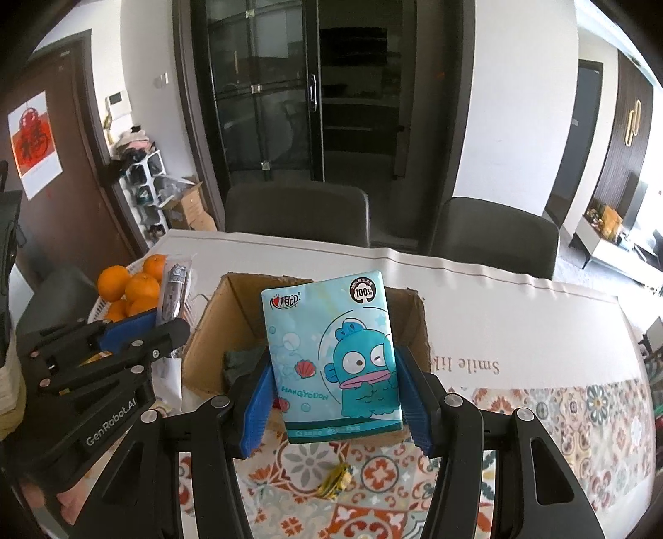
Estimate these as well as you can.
will need to grip the blue cartoon tissue pack located at x=332, y=357, how wide is it
In millimeters, please.
Maybe 51 millimeters.
Please compare the small yellow wrapper located at x=338, y=479 and the blue cartoon tissue pack located at x=332, y=357 and say which is nearer to the camera.
The blue cartoon tissue pack, it seems.
Find the distance between the box located at x=211, y=344 and the camera. In millimeters, please.
Maybe 267 millimeters.
